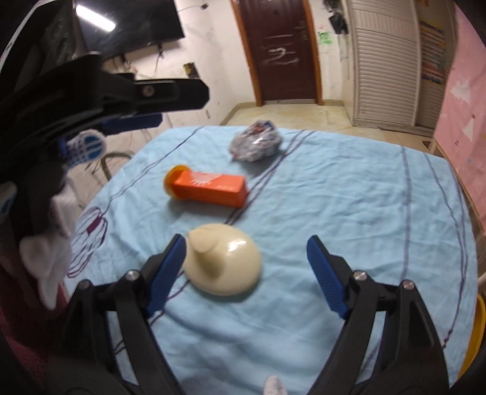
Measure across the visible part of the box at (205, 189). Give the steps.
Actual size ≈ 3.3 cm
Edges: (203, 202), (208, 173)
Apparent size = √((208 - 203)² + (202 - 173)²) = 29 px
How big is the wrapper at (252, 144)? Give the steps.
Actual size ≈ 7.2 cm
Edges: (232, 158), (277, 130)
Apparent size = √((277 - 232)² + (158 - 130)²) = 53 px
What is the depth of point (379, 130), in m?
1.504
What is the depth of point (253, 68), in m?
2.040
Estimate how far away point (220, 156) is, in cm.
27.1
